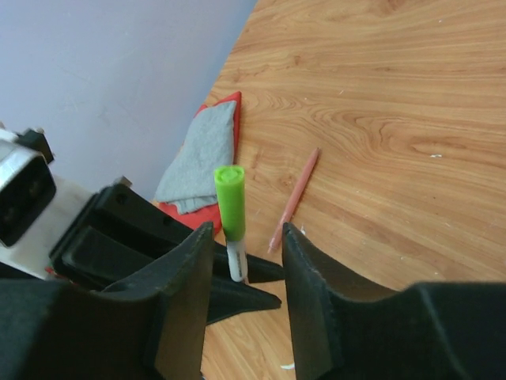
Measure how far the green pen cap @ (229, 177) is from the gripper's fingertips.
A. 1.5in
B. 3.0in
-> A
